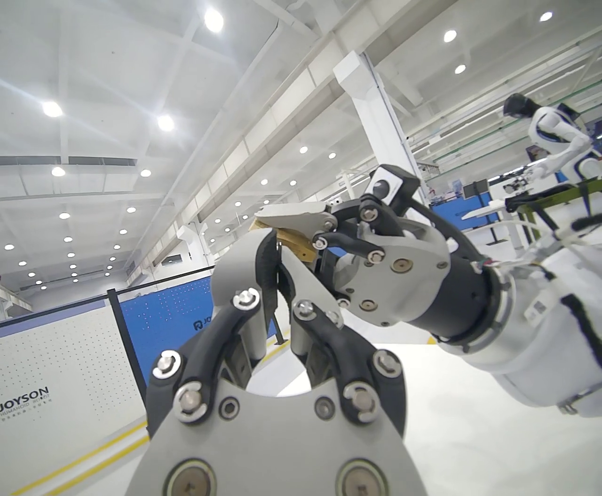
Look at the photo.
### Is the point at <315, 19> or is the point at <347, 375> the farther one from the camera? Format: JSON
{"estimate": "point at <315, 19>"}

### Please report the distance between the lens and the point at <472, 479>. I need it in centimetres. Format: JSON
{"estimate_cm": 21.5}

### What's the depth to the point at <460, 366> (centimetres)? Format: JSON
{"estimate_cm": 40.5}

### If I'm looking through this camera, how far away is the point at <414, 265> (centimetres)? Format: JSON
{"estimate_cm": 14.5}

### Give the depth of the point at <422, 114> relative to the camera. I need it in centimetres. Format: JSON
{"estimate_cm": 529.7}

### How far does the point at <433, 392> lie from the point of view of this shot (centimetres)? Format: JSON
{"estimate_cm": 37.4}

